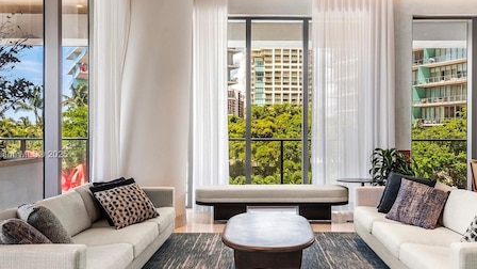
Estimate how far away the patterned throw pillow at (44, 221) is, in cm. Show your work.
Endpoints: (21, 205), (71, 242)
Physical span ≈ 38.5 cm
Span in the image = √((71 − 21)² + (242 − 205)²) = 62 px
Focal length ≈ 420 px
Distance = focal length × physical span / span in the image = 420 × 38.5 / 62 = 260.8 cm
